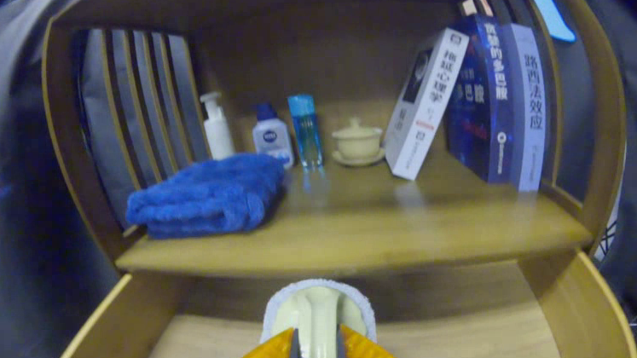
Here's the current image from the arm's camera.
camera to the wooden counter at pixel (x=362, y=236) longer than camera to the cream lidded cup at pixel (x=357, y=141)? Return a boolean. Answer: False
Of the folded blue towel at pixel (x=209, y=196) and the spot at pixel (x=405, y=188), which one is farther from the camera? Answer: The spot at pixel (x=405, y=188).
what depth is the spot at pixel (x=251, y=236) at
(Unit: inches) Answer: 11.1 inches.
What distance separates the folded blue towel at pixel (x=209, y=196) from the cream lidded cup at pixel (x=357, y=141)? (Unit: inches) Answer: 9.3 inches.
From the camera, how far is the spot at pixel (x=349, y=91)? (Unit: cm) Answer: 49.8 centimeters.
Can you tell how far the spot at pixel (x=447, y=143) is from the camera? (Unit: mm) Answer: 493 millimeters.
